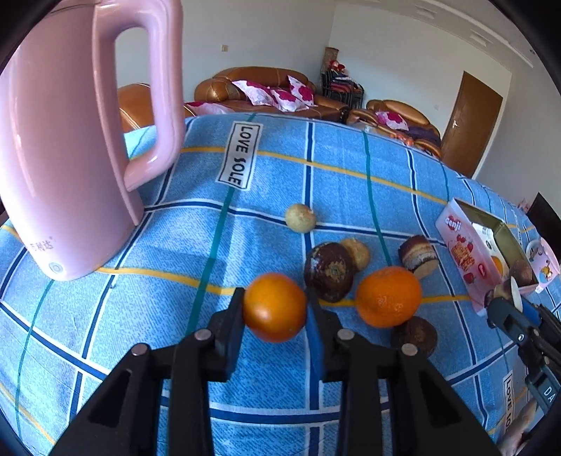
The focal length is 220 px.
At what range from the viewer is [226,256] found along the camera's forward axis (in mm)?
158

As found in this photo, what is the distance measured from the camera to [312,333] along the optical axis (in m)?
0.091

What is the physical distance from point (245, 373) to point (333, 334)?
0.058 metres

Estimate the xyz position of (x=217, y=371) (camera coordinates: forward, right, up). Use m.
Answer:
(0.066, -0.021, -0.048)

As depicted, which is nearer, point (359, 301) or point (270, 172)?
point (359, 301)

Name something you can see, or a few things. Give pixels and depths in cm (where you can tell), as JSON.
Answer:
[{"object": "tin", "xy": [466, 253]}, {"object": "layered cake", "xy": [419, 256], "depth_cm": 15.5}, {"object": "orange", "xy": [274, 308], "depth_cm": 9.9}, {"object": "dark cake", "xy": [415, 334], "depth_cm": 10.7}, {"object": "tall pink kettle", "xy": [63, 168]}, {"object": "dark round fruit", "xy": [329, 276], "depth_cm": 13.7}]

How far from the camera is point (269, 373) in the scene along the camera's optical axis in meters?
0.105

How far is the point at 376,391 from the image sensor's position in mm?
49

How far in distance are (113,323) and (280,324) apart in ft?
0.366

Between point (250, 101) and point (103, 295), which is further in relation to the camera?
point (250, 101)

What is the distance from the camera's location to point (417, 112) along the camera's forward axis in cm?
255.8

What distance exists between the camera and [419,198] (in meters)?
0.246

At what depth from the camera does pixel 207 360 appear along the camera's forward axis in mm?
69

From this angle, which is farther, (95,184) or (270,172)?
(270,172)

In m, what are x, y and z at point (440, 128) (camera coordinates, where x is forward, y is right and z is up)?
(2.613, 3.011, 2.026)

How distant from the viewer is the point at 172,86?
0.106 meters

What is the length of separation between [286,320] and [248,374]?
42 millimetres

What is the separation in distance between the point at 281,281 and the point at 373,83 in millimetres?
4411
